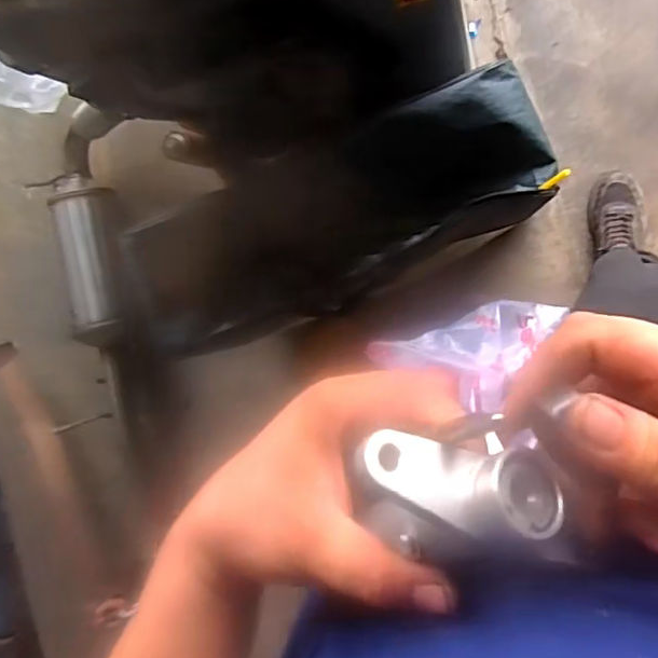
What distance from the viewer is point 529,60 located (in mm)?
1205

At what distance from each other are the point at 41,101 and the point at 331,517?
1.344m

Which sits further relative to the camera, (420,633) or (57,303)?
(57,303)

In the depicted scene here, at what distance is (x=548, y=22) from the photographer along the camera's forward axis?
1.178 m

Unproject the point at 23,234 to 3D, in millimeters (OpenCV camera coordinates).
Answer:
(-736, -241, 1605)

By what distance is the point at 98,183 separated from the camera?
1.487 m

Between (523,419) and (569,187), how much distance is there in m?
1.131

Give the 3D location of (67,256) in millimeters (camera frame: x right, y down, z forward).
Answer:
(-558, -167, 1421)

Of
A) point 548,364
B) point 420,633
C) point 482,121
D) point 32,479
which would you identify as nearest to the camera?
point 548,364

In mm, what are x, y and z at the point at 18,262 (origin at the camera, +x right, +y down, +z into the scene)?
(-743, -173, 1609)

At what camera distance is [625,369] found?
0.235 m

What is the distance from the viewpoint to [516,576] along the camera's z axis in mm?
282

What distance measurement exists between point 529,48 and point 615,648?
3.997ft

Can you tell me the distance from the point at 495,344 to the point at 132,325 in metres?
1.220

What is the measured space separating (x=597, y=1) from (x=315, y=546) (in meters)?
1.253

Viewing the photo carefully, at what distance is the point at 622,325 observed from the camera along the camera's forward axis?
23.3 centimetres

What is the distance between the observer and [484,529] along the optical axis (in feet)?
0.797

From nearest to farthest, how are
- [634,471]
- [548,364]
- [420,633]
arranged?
[634,471] → [548,364] → [420,633]

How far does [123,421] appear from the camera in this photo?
1.453 m

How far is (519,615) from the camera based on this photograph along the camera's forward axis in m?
0.273

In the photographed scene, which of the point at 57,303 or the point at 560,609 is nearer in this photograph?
the point at 560,609

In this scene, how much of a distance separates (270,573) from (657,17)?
49.99 inches
